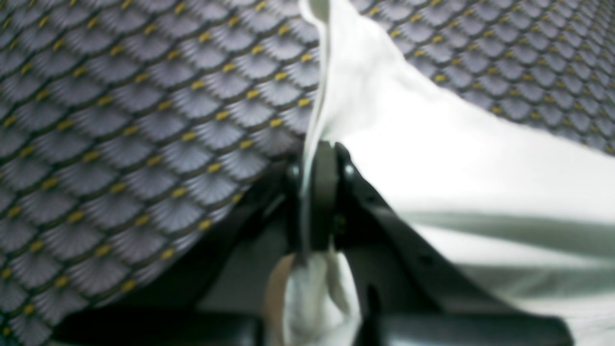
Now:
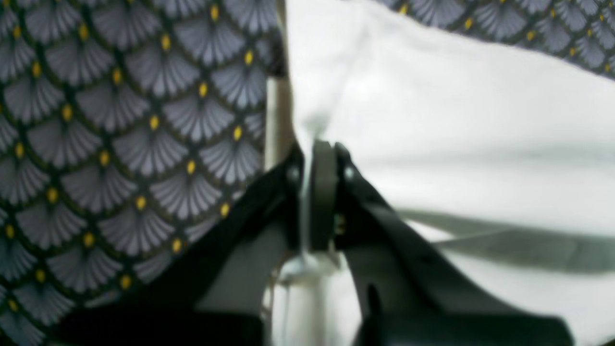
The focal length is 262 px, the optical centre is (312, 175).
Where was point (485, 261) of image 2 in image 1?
out of view
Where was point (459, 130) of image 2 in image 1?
hidden
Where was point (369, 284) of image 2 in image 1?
on the gripper
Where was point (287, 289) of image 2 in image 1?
out of view
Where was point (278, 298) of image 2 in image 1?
out of view
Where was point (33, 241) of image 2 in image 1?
out of view
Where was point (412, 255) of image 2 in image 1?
on the gripper
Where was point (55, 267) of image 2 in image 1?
out of view
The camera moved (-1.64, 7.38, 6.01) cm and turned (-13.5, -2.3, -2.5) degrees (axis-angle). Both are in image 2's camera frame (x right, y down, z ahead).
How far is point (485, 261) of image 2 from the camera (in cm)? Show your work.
Same point in image 1: out of view, so can't triangulate
Estimated depth: about 15.3 cm
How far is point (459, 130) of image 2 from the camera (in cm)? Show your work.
Same point in image 1: hidden, so can't triangulate
Estimated depth: about 14.3 cm
